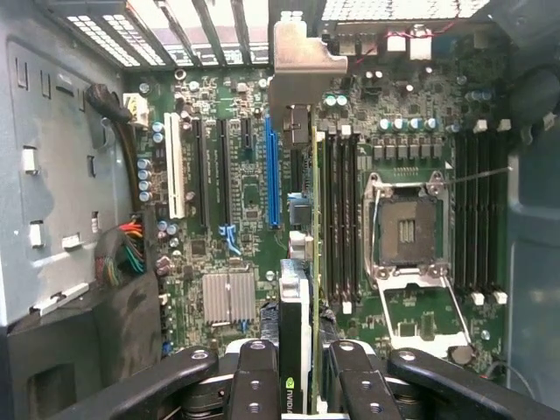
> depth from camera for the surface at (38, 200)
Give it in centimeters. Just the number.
18.0
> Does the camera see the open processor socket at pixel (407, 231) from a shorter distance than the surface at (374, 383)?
nope
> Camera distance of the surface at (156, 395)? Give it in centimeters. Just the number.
8.2
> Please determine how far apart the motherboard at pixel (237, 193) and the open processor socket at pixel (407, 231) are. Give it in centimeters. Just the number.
15.2
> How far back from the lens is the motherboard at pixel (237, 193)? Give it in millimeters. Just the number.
297
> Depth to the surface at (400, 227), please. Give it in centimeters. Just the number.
30.1
